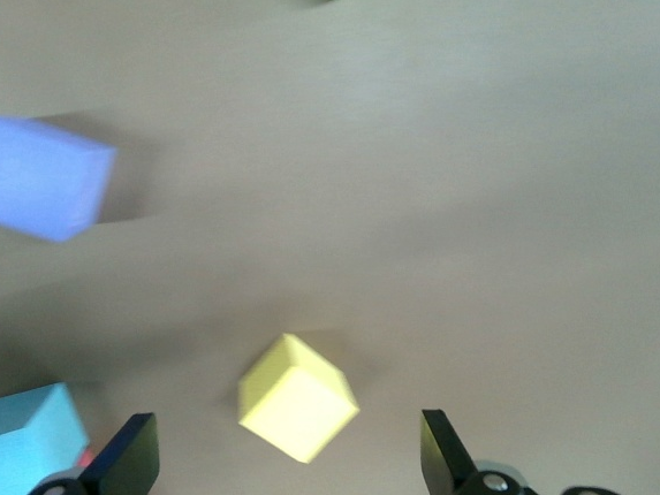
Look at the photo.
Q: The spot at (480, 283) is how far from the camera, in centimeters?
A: 39.7
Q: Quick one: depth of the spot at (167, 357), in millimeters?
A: 362
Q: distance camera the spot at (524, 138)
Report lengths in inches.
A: 14.7
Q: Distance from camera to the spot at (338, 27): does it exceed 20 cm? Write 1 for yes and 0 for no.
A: 1
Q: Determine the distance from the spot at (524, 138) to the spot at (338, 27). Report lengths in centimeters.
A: 17.7
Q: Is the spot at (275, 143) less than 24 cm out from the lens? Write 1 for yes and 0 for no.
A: 0
